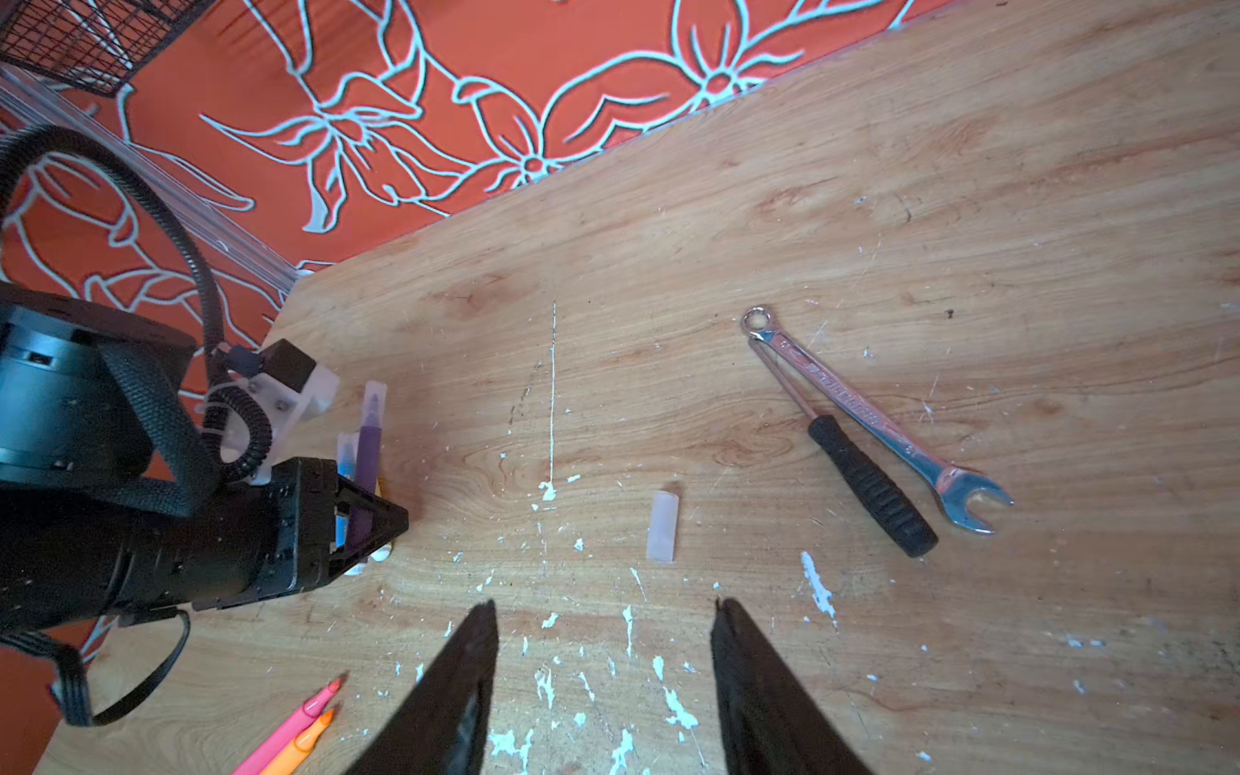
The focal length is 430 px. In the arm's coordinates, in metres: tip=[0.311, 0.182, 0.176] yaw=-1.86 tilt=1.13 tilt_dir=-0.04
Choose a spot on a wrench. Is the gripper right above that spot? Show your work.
Wrench: at (958, 482)
Going straight down, the gripper lands at: (755, 661)
Gap right in the image ≈ 0.107 m
Gap up in the image ≈ 0.064 m
Image right, in the arm's axes = (cos(yaw), sin(yaw)) = (cos(-1.86), sin(-1.86)) = (-0.285, -0.958)
Image up, in the arm's axes = (-sin(yaw), cos(yaw)) = (0.958, -0.285)
Move = gap right * image right + gap up * image up = 0.107 * (-0.285, -0.958) + 0.064 * (0.958, -0.285) = (0.031, -0.121) m
Goal = tip + move = (0.311, 0.182) + (0.031, -0.121) = (0.342, 0.061) m
Length of the move = sqrt(0.031^2 + (-0.121)^2) = 0.125 m
Lined up (within 0.02 m)? 0.125 >= 0.02, so no
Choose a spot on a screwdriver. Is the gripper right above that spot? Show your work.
Screwdriver: at (876, 491)
Going straight down, the gripper lands at: (755, 661)
Gap right in the image ≈ 0.072 m
Gap up in the image ≈ 0.062 m
Image right, in the arm's axes = (cos(yaw), sin(yaw)) = (cos(-1.86), sin(-1.86)) = (-0.285, -0.958)
Image up, in the arm's axes = (-sin(yaw), cos(yaw)) = (0.958, -0.285)
Move = gap right * image right + gap up * image up = 0.072 * (-0.285, -0.958) + 0.062 * (0.958, -0.285) = (0.039, -0.087) m
Goal = tip + move = (0.311, 0.182) + (0.039, -0.087) = (0.350, 0.095) m
Length of the move = sqrt(0.039^2 + (-0.087)^2) = 0.095 m
Lined up (within 0.02 m)? 0.095 >= 0.02, so no
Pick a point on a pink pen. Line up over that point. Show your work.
Pink pen: at (303, 717)
Going straight down, the gripper lands at: (755, 661)
Gap right in the image ≈ -0.310 m
Gap up in the image ≈ -0.022 m
Image right, in the arm's axes = (cos(yaw), sin(yaw)) = (cos(-1.86), sin(-1.86)) = (-0.285, -0.958)
Image up, in the arm's axes = (-sin(yaw), cos(yaw)) = (0.958, -0.285)
Move = gap right * image right + gap up * image up = -0.310 * (-0.285, -0.958) + (-0.022) * (0.958, -0.285) = (0.067, 0.303) m
Goal = tip + move = (0.311, 0.182) + (0.067, 0.303) = (0.378, 0.485) m
Length of the move = sqrt(0.067^2 + 0.303^2) = 0.310 m
Lined up to begin with (within 0.02 m)? 0.310 >= 0.02, so no
